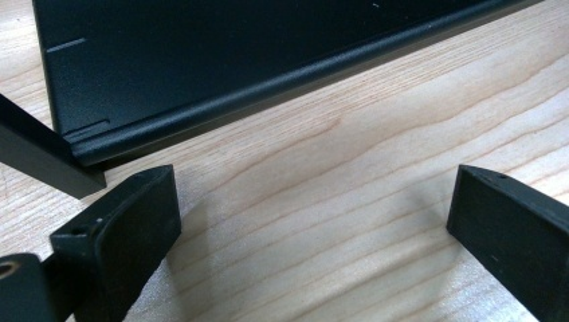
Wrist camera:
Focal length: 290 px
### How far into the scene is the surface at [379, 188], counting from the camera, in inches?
around 5 in

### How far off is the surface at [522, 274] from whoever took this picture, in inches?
around 3 in

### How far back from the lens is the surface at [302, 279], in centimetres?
around 12 cm

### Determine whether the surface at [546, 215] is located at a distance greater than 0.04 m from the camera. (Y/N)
Y

